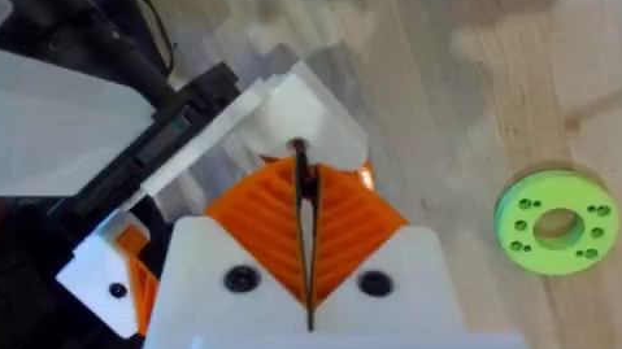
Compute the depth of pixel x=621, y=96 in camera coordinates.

0.357 metres

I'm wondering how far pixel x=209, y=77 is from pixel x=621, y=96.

0.314 metres

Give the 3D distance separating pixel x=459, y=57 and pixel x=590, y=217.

0.161 metres

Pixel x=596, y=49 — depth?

0.347 metres

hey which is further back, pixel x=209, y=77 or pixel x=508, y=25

pixel x=508, y=25

